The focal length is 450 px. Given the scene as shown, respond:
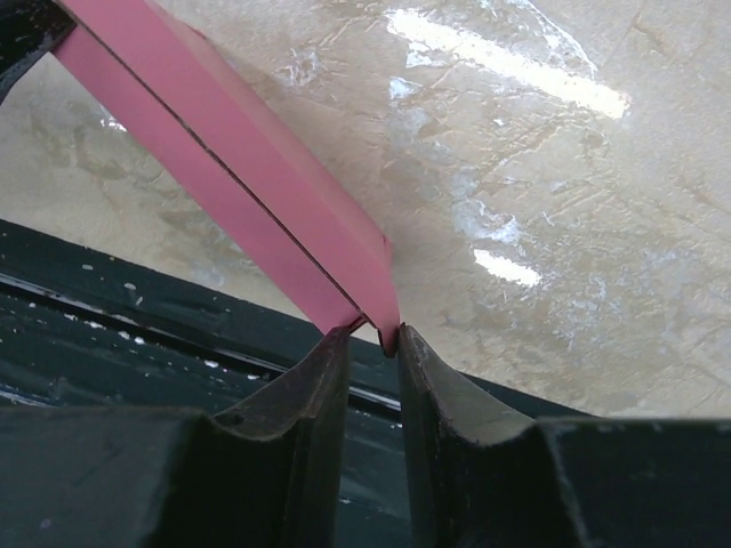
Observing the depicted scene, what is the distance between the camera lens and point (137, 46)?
0.119m

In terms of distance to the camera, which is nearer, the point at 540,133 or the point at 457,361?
the point at 540,133

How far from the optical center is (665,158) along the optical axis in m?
0.200

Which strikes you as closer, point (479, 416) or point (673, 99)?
point (479, 416)

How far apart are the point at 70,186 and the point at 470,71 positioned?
0.659 feet

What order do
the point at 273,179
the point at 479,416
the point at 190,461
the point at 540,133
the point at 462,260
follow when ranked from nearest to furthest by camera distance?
the point at 190,461
the point at 479,416
the point at 273,179
the point at 540,133
the point at 462,260

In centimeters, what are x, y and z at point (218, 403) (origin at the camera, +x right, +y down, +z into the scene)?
(-8.9, 7.0, 25.5)

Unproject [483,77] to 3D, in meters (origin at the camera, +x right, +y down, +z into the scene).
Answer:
(0.047, -0.088, 0.193)

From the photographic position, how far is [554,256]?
218 mm

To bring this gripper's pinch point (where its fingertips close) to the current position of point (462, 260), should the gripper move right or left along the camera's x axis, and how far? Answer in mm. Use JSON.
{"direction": "right", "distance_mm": 45}

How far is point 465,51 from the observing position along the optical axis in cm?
19.1

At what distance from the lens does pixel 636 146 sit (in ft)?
0.652

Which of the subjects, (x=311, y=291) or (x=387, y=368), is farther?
(x=387, y=368)

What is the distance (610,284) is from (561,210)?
4.7 centimetres

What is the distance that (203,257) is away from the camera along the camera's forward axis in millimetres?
231

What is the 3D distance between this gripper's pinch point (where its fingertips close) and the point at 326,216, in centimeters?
4.1

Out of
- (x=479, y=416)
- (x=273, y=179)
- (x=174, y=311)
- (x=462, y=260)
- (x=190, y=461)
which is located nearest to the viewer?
(x=190, y=461)

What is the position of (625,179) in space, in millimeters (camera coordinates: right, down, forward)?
(115, -46, 204)

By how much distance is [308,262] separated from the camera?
138 mm

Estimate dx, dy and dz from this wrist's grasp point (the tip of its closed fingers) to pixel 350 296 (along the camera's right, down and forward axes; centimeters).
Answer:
(-0.6, -1.3, -0.8)

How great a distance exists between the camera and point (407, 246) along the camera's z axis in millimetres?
221

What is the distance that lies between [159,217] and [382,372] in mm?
141

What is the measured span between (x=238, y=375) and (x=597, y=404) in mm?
199

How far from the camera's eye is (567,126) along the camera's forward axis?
0.198m

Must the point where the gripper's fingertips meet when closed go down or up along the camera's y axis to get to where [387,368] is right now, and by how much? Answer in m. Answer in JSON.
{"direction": "down", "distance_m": 0.030}

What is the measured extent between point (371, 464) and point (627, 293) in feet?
0.550

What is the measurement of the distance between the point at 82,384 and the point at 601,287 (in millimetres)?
289
